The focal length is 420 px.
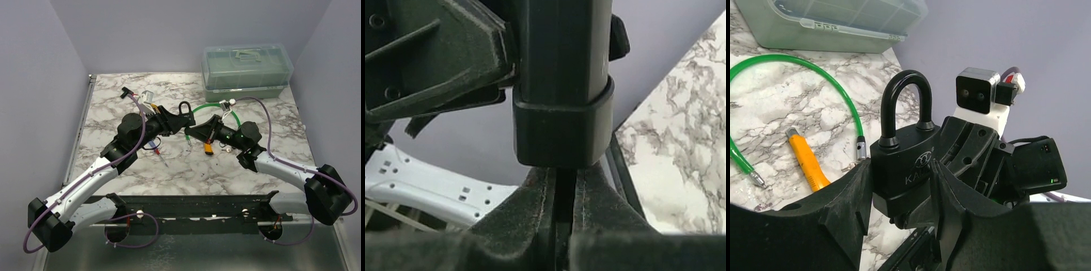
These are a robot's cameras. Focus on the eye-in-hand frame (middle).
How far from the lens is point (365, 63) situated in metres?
0.166

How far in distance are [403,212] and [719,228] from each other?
8.154 ft

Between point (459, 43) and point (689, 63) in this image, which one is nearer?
point (459, 43)

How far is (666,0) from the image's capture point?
0.667 m

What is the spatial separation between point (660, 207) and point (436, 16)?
0.453 metres

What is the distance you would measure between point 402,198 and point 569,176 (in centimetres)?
43.6

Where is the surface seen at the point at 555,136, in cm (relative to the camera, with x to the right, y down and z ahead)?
(0.3, 0.0, 10.6)

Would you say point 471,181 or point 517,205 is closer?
point 517,205

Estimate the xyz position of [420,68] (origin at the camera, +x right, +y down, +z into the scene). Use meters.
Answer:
(-0.045, -0.024, 0.156)

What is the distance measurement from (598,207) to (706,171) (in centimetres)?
43.6

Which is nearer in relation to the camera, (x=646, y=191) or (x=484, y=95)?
(x=484, y=95)

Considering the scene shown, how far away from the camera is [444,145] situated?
79.8 cm

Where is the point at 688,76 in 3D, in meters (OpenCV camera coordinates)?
(0.219, -0.091, 0.621)

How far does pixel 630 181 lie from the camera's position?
61.6 cm

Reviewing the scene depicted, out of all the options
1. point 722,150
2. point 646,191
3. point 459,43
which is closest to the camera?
point 459,43

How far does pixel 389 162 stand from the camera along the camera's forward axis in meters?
0.524

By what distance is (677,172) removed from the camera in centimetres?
53.3

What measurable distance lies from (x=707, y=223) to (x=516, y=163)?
17.42 inches

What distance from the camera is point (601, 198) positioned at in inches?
3.84

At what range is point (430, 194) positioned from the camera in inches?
20.03

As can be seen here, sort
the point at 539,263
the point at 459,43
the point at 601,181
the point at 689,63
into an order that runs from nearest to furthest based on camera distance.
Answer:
the point at 539,263 < the point at 601,181 < the point at 459,43 < the point at 689,63

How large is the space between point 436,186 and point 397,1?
37.6cm

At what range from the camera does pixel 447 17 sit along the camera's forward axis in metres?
0.133
